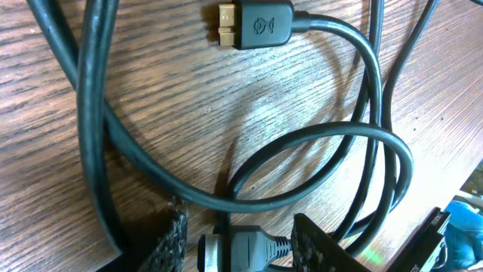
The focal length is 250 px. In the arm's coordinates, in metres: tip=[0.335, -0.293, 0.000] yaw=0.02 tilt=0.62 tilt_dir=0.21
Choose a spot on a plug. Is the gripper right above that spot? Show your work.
Plug: pixel (238, 249)
Going straight down, the gripper lands at: (239, 223)
Offset right in the picture ≈ -0.003 m
Offset up in the picture ≈ -0.008 m
Picture right, in the arm's axes = (cos(yaw), sin(yaw)) = (cos(0.02), sin(0.02)) = (1.000, 0.020)
Picture up, in the arm's axes = (-sin(yaw), cos(yaw)) = (-0.020, 1.000)
Move = offset right × picture right + offset up × picture up = -0.003 × (1.000, 0.020) + (-0.008) × (-0.020, 1.000) = (-0.003, -0.008) m
New position = tip + move = (0.335, -0.293) + (-0.003, -0.008) = (0.332, -0.301) m
Distance to move = √((-0.003)² + (-0.008)²) = 0.009 m
Lined up (within 0.02 m)? 0.009 < 0.02, so yes
